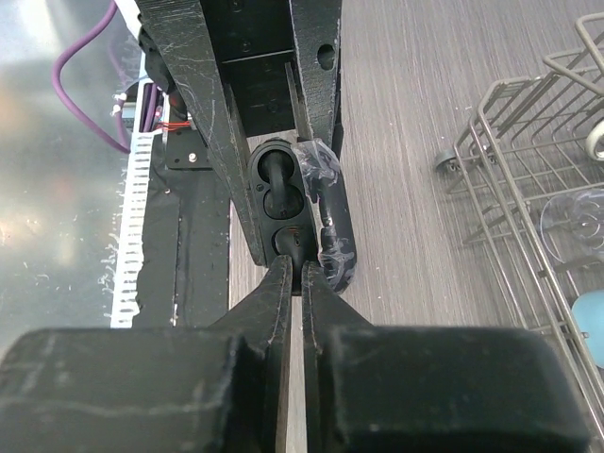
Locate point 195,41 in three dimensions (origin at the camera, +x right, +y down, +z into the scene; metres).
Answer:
(-0.040, -0.068, 0.135)

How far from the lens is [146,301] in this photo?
40.9cm

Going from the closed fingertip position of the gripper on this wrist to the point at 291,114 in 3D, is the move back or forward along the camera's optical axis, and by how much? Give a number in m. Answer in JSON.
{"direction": "forward", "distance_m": 0.048}

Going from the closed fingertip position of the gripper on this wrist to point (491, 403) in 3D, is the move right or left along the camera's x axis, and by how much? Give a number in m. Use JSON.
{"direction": "right", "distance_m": 0.018}

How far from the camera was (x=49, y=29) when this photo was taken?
52.5cm

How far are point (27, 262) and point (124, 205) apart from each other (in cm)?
12.1

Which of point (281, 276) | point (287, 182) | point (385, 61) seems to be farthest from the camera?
point (385, 61)

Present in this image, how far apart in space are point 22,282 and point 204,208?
0.709 ft

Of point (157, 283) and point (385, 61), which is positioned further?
point (385, 61)

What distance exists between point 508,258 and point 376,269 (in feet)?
0.53

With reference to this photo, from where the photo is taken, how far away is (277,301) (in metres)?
0.10

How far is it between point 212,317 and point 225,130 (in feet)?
0.99

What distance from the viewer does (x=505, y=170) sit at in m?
0.31

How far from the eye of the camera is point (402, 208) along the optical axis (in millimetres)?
462

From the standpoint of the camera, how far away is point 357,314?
0.285ft

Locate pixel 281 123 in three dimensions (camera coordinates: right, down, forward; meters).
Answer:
(-0.012, -0.056, 0.201)

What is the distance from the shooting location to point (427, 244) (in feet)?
1.47

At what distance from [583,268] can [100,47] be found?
2.277 feet

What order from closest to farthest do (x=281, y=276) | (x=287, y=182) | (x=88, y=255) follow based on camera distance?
(x=281, y=276) → (x=287, y=182) → (x=88, y=255)

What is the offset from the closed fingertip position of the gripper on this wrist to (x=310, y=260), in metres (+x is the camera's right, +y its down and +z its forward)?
(0.005, -0.005, -0.003)

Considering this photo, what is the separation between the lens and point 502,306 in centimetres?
42.7

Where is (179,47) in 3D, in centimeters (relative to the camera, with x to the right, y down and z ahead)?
(-4.5, -6.6, 13.5)

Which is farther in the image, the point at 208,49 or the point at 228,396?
the point at 208,49

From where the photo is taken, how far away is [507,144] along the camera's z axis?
0.50 meters

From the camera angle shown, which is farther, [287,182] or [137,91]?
[137,91]

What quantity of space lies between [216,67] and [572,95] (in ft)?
1.95

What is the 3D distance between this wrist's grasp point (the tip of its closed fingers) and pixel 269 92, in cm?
9.1
